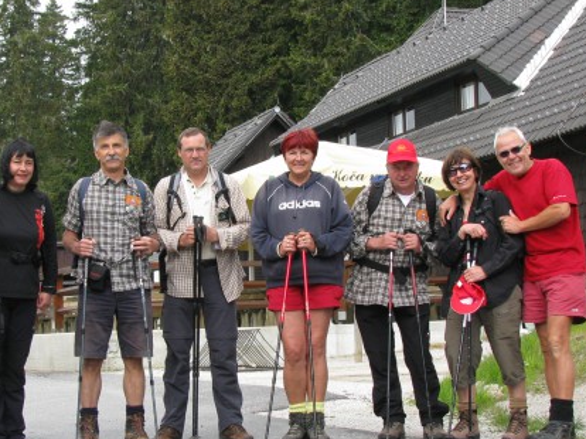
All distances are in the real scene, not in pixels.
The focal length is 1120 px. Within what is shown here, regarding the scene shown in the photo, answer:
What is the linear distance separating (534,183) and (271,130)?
3065cm

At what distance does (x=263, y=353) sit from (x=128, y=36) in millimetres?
39368

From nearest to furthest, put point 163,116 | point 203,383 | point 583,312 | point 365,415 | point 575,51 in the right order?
point 583,312, point 365,415, point 203,383, point 575,51, point 163,116

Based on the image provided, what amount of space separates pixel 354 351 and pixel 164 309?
319 inches

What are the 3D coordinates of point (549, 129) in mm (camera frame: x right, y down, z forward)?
(4304, -1506, 18869)

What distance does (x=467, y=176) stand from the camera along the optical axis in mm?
6948

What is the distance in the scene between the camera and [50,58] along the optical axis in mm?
50049

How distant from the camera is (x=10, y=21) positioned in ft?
165

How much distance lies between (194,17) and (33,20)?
885 centimetres

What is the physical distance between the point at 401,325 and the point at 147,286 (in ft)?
5.38

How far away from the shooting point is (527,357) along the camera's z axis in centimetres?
928

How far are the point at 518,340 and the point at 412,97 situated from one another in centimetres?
2078

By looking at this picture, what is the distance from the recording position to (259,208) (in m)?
7.27

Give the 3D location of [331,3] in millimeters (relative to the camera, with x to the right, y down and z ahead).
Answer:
(1493, -8297, 43102)

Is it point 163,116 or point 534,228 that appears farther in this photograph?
point 163,116

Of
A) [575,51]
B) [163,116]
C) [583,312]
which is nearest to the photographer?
[583,312]

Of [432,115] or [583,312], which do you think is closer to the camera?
[583,312]

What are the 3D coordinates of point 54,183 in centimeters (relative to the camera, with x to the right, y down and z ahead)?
(-1071, -162, 4999)

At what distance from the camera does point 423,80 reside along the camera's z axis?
2563 cm

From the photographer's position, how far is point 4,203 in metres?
6.74

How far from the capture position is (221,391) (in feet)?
23.3

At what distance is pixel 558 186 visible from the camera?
6670 millimetres

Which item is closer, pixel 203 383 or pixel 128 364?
pixel 128 364
